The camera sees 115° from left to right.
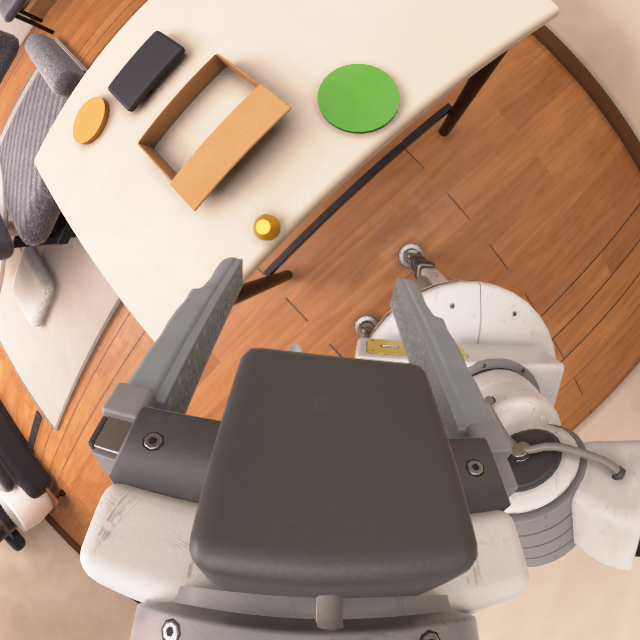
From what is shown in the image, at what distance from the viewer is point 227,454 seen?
0.109 feet

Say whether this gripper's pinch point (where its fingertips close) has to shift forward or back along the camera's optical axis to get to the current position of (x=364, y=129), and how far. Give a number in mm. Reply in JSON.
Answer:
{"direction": "forward", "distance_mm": 192}

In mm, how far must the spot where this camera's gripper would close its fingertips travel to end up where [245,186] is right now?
309

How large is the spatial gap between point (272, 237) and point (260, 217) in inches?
1.23

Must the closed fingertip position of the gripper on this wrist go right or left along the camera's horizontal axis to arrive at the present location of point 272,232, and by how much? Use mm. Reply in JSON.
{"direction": "left", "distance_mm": 61}

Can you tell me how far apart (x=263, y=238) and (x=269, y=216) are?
30 millimetres

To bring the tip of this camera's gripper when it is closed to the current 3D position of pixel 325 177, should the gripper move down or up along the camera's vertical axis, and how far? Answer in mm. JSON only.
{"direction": "up", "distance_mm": 166}

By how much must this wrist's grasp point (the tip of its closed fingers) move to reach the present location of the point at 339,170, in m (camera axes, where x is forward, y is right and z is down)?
(0.218, 0.026, -0.175)

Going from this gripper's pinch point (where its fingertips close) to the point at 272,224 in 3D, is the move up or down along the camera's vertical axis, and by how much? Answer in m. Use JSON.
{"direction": "up", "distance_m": 0.103}

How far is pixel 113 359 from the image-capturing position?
60.09 inches

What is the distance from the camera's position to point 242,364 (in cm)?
4.7

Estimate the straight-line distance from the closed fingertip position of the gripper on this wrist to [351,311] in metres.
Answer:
1.100

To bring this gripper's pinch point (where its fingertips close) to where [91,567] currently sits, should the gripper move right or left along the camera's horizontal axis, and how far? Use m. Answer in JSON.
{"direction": "left", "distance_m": 0.036}

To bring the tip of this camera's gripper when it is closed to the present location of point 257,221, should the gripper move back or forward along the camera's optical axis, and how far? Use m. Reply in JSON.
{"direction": "forward", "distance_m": 0.229}

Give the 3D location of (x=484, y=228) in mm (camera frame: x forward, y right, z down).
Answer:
(1101, 642, -357)

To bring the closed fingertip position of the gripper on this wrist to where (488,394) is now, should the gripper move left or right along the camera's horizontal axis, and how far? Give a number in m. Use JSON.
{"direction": "right", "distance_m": 0.167}

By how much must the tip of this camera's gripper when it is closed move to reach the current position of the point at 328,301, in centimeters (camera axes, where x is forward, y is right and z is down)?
(109.8, 3.4, -5.3)

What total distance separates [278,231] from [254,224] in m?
0.033

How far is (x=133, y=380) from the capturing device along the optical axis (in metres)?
0.079

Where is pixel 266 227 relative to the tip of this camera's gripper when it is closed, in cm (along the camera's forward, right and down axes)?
(22.8, -6.8, -9.9)
